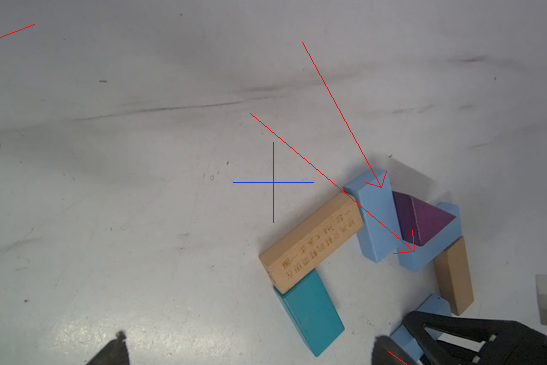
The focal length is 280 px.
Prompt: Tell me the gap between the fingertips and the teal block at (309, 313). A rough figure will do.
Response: About 5 inches.

